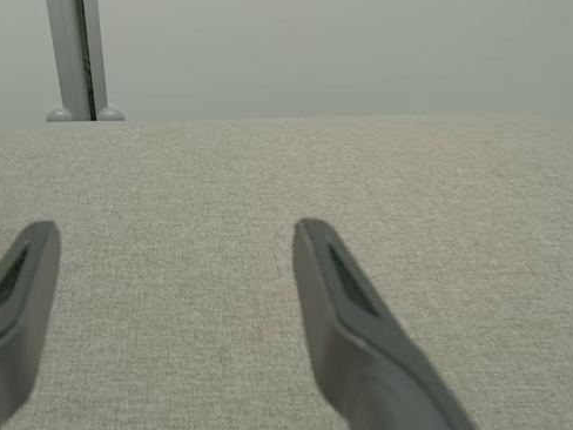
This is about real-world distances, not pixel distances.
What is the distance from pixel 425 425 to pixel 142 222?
0.265m

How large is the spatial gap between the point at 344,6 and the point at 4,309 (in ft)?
2.458

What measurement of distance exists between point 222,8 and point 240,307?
56.7 centimetres

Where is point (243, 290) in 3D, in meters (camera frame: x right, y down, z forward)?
(-0.021, 0.036, 0.278)

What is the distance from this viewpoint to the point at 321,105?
0.838m

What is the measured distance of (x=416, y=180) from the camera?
1.291 ft

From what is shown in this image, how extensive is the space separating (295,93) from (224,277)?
574 mm

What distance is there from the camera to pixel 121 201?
335 mm

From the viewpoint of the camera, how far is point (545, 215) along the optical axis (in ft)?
1.220

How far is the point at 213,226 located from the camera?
0.321 m

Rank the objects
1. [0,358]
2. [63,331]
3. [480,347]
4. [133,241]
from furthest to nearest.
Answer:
[133,241] → [480,347] → [63,331] → [0,358]

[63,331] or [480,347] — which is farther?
[480,347]

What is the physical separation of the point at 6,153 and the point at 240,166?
0.168 metres

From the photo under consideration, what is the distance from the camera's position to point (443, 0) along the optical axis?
2.564 ft

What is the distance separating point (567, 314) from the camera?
11.61 inches

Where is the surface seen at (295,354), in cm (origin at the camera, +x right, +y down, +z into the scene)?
(0.2, 5.8, 24.9)

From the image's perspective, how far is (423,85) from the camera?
0.842 meters

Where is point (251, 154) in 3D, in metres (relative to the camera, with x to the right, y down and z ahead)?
(-0.025, -0.042, 0.411)

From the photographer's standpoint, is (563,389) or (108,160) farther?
(108,160)

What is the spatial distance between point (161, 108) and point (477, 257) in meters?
0.577

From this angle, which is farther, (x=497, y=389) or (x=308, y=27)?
(x=308, y=27)

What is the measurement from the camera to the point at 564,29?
0.829 meters

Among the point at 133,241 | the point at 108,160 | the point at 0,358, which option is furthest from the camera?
the point at 108,160
